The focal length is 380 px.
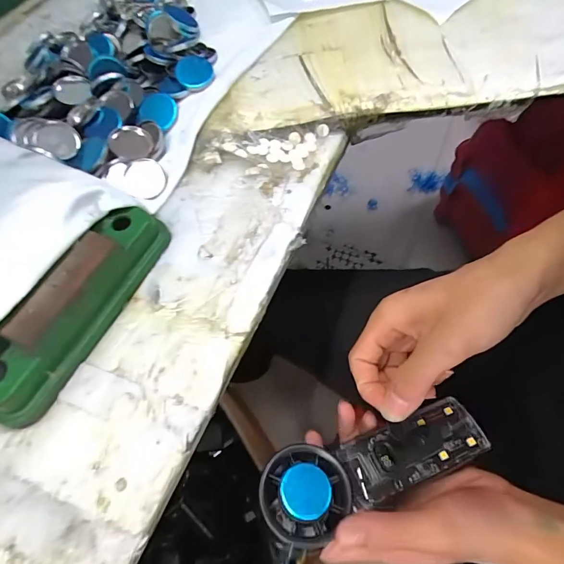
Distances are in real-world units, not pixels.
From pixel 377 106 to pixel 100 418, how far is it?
1.016ft

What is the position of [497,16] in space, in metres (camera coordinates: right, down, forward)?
(0.206, -0.253, 0.361)

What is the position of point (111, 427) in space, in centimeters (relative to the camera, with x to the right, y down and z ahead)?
(-9.8, 8.4, 21.7)

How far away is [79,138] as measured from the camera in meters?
0.30

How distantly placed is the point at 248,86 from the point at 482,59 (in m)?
0.21

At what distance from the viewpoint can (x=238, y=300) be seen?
25.9cm

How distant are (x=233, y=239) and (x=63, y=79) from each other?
0.712 feet

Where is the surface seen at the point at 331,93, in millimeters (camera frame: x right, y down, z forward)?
(42, -158, 318)

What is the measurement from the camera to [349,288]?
52.1 centimetres

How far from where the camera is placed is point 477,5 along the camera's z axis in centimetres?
36.5

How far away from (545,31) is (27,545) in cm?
55.2

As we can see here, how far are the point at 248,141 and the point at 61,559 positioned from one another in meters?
0.29

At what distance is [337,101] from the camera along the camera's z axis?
31.5 centimetres

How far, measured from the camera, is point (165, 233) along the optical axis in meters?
0.28

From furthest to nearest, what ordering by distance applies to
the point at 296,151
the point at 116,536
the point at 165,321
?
the point at 296,151
the point at 165,321
the point at 116,536

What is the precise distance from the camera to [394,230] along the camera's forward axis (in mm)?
1211

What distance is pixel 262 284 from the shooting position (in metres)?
0.27

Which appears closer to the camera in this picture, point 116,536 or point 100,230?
point 116,536

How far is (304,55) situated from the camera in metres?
0.34

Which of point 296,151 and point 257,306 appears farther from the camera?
point 296,151

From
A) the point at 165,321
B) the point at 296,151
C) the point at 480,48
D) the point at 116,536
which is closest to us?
the point at 116,536

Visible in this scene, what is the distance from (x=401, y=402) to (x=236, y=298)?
12.4 cm

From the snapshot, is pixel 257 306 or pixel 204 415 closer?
pixel 204 415
